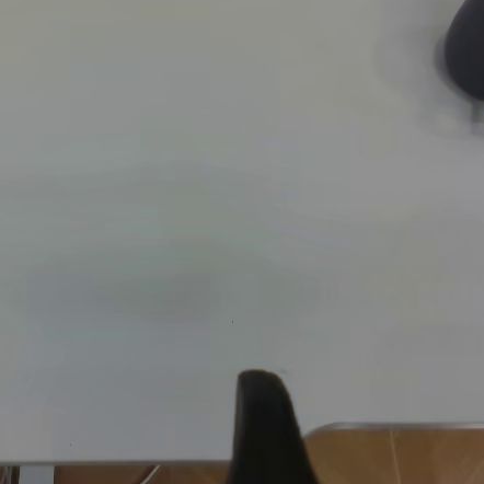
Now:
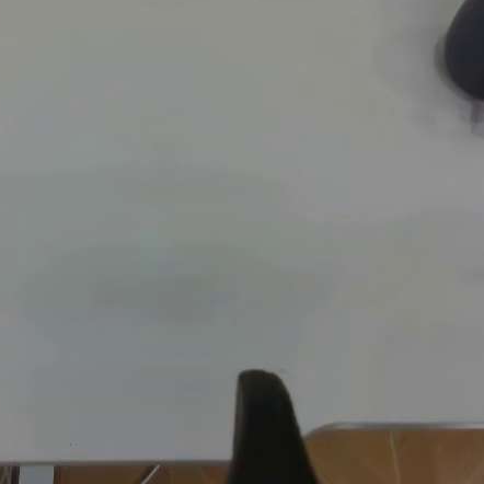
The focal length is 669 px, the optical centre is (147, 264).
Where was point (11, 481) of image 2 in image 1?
[11, 481]
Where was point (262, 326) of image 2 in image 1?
[261, 327]
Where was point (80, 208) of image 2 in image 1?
[80, 208]
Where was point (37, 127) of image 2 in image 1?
[37, 127]
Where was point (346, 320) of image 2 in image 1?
[346, 320]
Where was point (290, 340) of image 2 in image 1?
[290, 340]
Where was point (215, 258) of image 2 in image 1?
[214, 259]
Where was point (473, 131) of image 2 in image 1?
[473, 132]
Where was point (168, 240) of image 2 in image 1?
[167, 240]
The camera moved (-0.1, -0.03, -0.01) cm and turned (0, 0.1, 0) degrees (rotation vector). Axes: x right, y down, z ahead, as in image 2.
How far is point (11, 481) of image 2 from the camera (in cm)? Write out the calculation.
Match in image 1: (11, 481)
Lens distortion: small
Corrected for the turn = (11, 481) rotated by (0, -0.1, 0) degrees = (10, 481)
Parallax in x = 10 - 11 = -1 px, too small to triangulate
Estimated depth: about 126.3 cm
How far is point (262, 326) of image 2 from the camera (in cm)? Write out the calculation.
Match in image 1: (261, 327)
Lens distortion: small
Corrected for the turn = (261, 327) rotated by (0, -0.1, 0) degrees = (260, 327)
Parallax in x = 260 - 262 = -2 px, too small to triangulate
Estimated depth: about 49.1 cm
